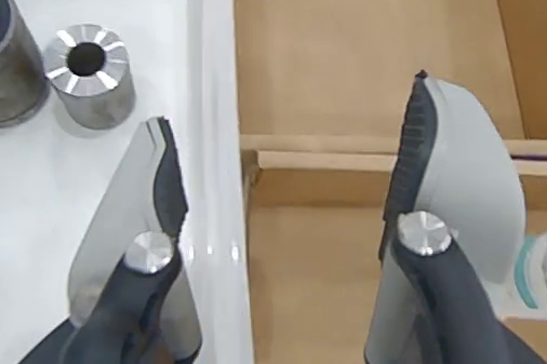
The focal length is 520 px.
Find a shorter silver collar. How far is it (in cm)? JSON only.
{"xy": [91, 86], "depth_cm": 24.6}
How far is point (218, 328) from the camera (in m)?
0.179
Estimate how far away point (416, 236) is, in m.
0.089
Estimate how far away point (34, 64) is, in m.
0.259
